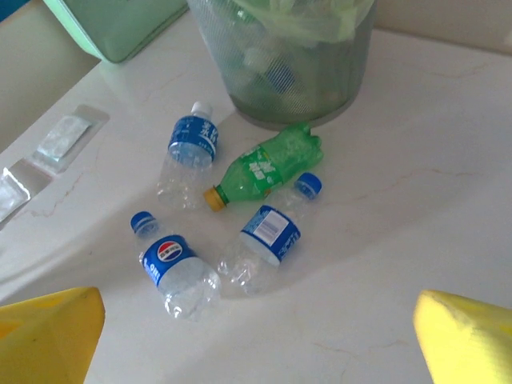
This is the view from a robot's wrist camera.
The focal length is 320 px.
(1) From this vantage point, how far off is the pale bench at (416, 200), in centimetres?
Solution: 37.6 cm
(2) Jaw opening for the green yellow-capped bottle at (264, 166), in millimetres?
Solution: 55 mm
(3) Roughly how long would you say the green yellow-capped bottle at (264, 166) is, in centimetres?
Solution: 15.8 cm
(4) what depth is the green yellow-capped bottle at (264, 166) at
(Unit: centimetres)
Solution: 37.4 cm
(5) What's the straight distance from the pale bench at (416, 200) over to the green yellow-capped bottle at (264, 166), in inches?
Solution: 7.4 in
